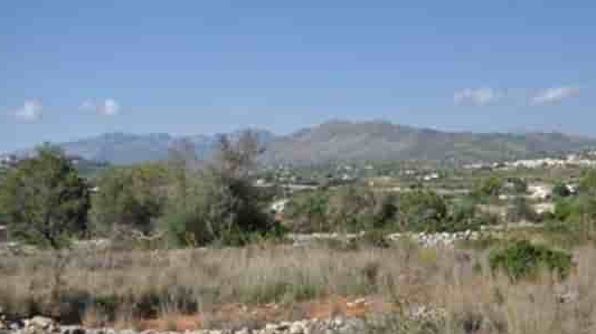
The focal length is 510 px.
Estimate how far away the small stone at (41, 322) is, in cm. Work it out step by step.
Edges: (25, 320), (55, 323)
Real size ~ 35.3 cm
Apparent size = sqrt((55 - 25)**2 + (323 - 320)**2) = 30 px
Distance from the camera = focal length * real size / apparent size = 510 * 35.3 / 30 = 600.1 cm
